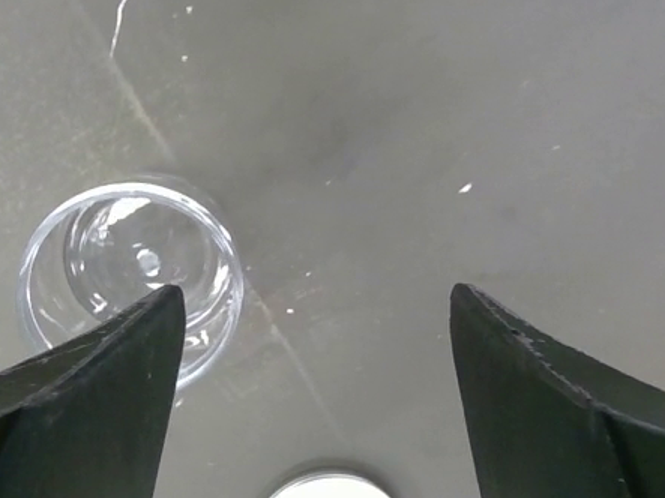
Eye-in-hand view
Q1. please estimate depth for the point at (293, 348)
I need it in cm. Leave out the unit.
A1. 30.0

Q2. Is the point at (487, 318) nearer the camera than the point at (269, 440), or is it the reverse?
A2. point at (487, 318)

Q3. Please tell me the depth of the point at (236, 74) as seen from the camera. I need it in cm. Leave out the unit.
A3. 26.5

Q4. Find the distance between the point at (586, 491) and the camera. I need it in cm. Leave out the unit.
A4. 7.5

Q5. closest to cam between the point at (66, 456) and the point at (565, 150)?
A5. point at (66, 456)

